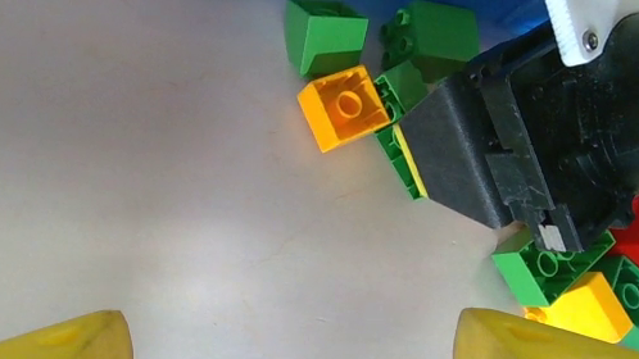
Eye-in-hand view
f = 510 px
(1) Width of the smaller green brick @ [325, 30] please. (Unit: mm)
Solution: 40 mm
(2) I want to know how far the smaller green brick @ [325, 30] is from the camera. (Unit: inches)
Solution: 9.4 in
